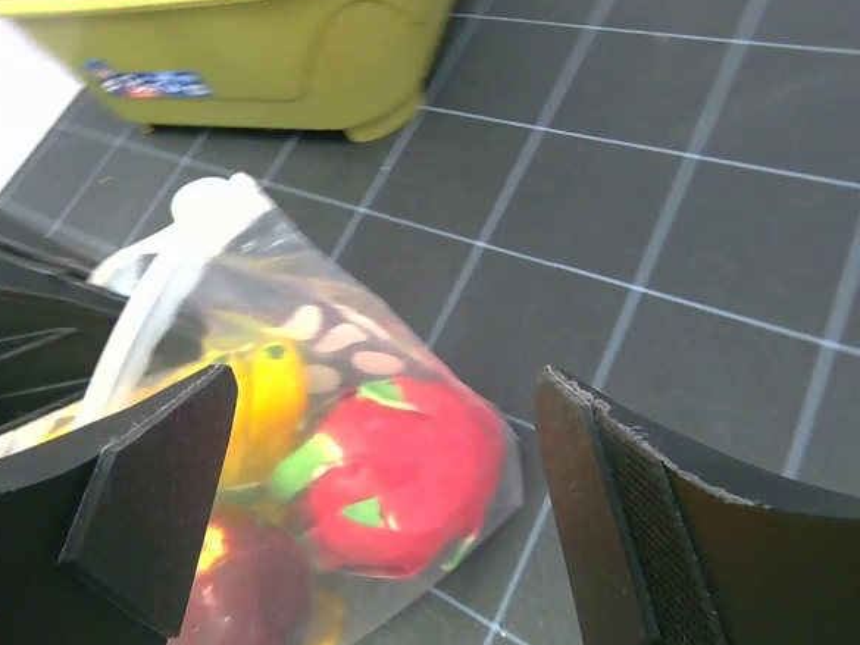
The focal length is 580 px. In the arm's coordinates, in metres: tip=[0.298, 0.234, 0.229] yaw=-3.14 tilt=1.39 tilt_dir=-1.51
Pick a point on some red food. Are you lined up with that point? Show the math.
Red food: pixel (410, 462)
Spot straight below the gripper: (496, 511)
Error right in the picture: about -0.027 m
Error up in the picture: about 0.012 m
Picture right, in the arm's axes = (cos(yaw), sin(yaw)) = (cos(-3.14), sin(-3.14)) = (-1.000, -0.002)
Picture up, in the arm's axes = (-sin(yaw), cos(yaw)) = (0.002, -1.000)
Move = error right * picture right + error up * picture up = -0.027 * (-1.000, -0.002) + 0.012 * (0.002, -1.000) = (0.027, -0.012) m
Target = tip + move = (0.298, 0.234) + (0.027, -0.012) = (0.325, 0.222) m
Distance to move = sqrt(0.027^2 + (-0.012)^2) = 0.030 m
Lined up (within 0.02 m)? 0.030 >= 0.02, so no
